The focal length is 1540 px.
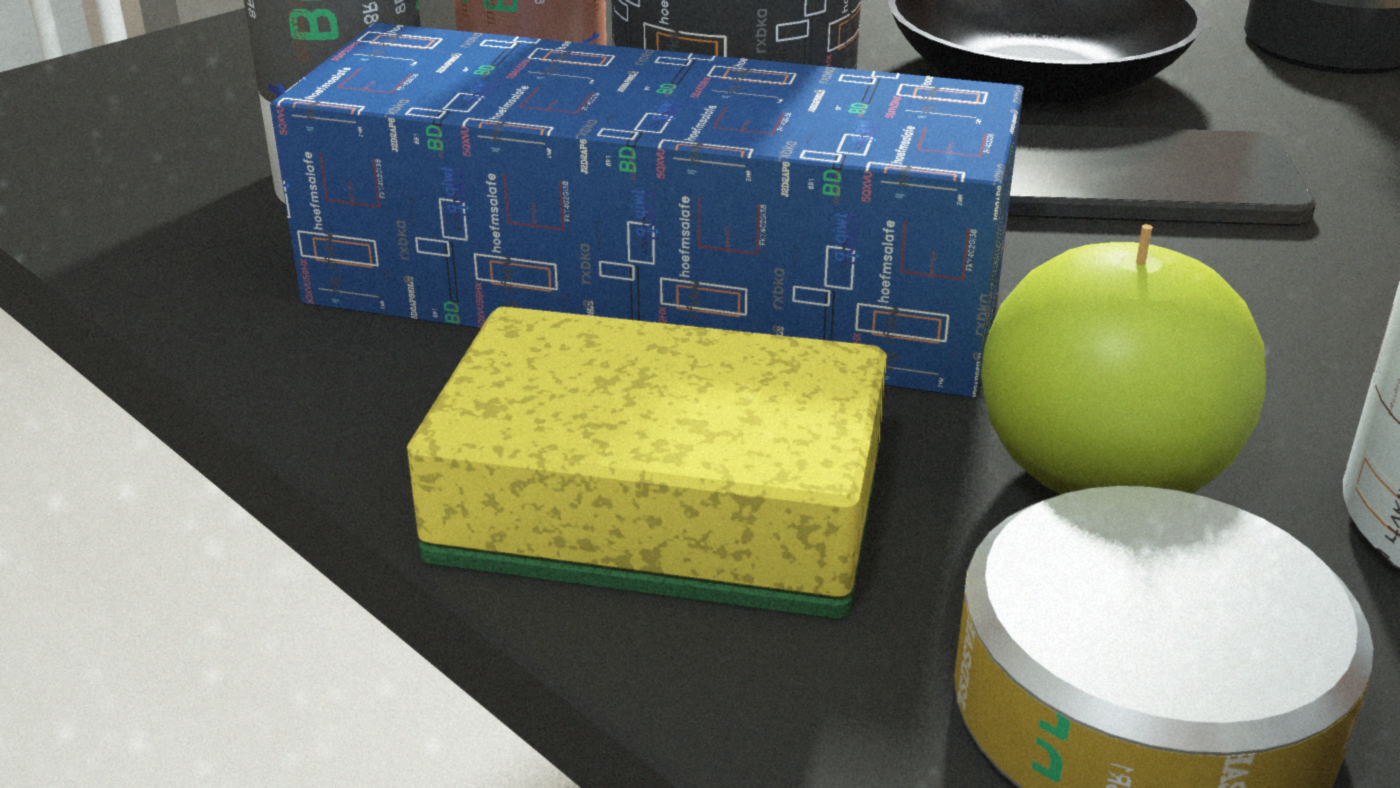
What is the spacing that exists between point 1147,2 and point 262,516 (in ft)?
1.490

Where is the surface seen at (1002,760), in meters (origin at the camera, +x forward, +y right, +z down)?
(0.326, 0.064, 0.078)

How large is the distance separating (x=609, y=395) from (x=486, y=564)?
2.07 inches

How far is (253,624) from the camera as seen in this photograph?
1543mm

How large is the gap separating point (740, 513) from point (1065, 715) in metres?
0.092

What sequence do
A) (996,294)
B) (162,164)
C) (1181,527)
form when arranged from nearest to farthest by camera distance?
(1181,527), (996,294), (162,164)

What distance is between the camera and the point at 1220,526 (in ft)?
1.147

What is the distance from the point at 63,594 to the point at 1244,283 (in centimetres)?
137.5

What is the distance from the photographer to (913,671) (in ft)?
1.182

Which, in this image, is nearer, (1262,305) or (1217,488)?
(1217,488)

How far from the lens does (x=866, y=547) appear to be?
0.399 meters

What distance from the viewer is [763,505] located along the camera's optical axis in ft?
1.181

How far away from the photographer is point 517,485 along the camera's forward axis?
1.220 feet

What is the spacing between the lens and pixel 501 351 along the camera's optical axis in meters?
0.409

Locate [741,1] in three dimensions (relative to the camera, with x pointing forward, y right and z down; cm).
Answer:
(49.9, 1.3, -12.7)

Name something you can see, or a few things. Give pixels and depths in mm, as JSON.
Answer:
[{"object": "bowl", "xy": [1051, 40], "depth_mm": 699}, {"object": "can", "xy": [1157, 647], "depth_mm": 316}]

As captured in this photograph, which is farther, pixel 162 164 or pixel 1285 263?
pixel 162 164

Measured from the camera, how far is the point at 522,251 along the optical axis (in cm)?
47.1
